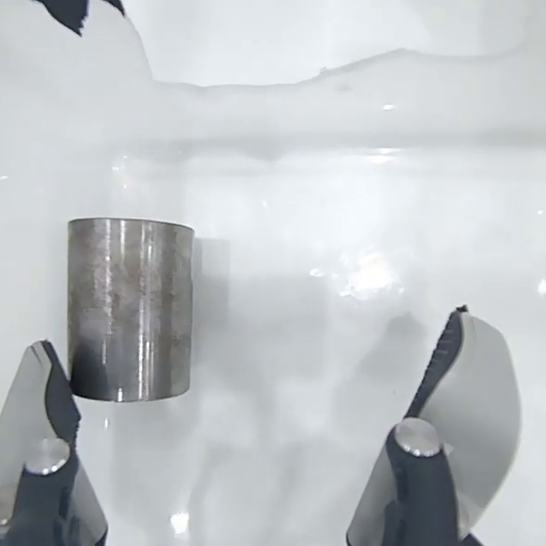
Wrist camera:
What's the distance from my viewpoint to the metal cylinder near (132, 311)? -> Somewhere near 12.1 cm.
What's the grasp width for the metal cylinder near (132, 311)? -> I'd say 3.5 cm.
